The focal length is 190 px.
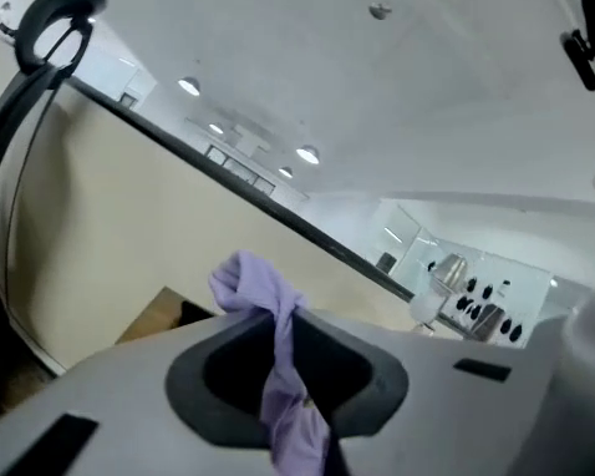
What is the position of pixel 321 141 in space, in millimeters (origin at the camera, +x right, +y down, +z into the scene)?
(632, -2351, 4239)

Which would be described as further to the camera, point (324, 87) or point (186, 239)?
point (324, 87)

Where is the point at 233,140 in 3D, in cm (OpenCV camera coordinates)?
(-203.4, -313.6, 530.3)

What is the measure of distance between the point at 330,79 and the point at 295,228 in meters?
3.40

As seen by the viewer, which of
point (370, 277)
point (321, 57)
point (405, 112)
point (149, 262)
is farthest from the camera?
point (405, 112)

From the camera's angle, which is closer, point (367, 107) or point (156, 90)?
point (367, 107)

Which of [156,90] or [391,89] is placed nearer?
[391,89]

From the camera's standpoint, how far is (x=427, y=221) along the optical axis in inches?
140.94

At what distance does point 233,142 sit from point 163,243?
20.110 ft

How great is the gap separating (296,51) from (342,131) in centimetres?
185.8

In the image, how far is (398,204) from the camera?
3356 mm

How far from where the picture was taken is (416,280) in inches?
142.22

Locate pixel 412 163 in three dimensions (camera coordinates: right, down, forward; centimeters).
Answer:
(172.0, -104.8, 244.1)

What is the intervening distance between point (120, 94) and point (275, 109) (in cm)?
413.0

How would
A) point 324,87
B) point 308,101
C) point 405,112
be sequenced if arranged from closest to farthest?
point 405,112 → point 324,87 → point 308,101

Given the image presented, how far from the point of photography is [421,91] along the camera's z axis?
77.15 inches

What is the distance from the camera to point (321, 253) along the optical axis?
420 millimetres

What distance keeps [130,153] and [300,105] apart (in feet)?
13.48

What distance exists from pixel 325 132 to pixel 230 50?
2.68 m

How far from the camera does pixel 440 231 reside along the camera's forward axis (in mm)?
3598

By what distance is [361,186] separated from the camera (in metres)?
3.56

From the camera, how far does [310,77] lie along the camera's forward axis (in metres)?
2.63

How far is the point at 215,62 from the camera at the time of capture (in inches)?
110.62
